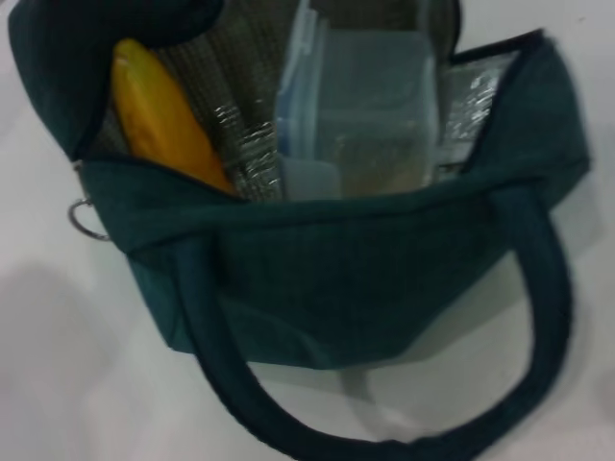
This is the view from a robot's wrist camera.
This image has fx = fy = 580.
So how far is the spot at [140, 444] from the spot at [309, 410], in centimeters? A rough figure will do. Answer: Approximately 9 centimeters.
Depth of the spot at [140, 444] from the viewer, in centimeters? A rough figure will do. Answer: Around 32 centimeters.
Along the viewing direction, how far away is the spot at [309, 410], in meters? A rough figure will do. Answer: I'd estimate 0.31 meters.
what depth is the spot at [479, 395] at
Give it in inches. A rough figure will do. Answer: Roughly 12 inches.
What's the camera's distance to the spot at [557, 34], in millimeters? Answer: Somewhere near 406 millimeters.
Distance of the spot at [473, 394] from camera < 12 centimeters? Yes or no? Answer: no
